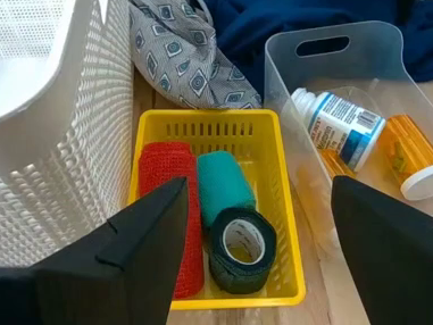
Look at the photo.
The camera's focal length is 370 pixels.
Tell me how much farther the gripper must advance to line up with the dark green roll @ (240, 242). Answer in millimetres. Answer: 119 millimetres
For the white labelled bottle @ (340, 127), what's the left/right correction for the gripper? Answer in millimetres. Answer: 86 millimetres right
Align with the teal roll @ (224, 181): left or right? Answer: left
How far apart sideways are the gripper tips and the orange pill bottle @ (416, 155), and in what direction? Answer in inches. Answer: 6.0 inches right
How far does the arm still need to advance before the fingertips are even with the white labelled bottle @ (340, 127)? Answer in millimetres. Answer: 204 millimetres
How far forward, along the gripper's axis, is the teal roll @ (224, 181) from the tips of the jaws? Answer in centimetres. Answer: 15.6 centimetres
